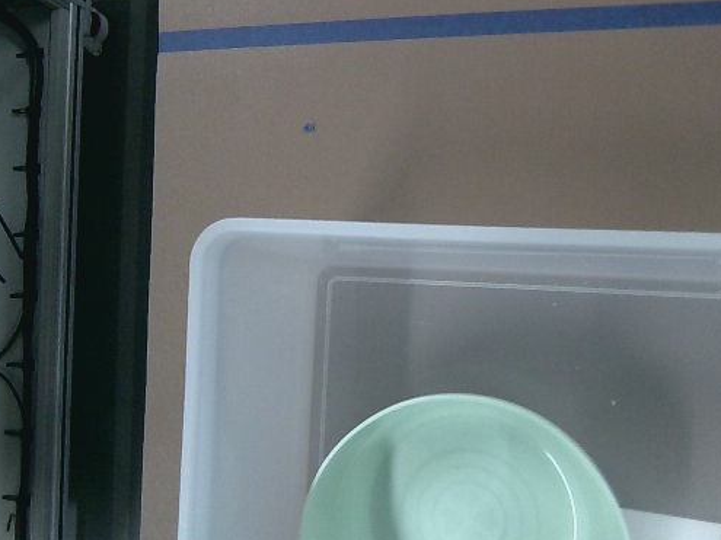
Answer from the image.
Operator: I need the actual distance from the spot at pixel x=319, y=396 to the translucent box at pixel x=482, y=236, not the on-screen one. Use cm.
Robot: 14.4
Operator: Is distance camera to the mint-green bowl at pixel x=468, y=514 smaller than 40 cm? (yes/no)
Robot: yes
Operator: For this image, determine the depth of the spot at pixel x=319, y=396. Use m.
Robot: 0.310
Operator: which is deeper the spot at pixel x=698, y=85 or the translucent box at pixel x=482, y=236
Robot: spot at pixel x=698, y=85
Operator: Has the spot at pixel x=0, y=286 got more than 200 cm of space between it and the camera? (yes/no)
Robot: no
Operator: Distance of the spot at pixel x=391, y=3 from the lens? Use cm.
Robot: 30.7
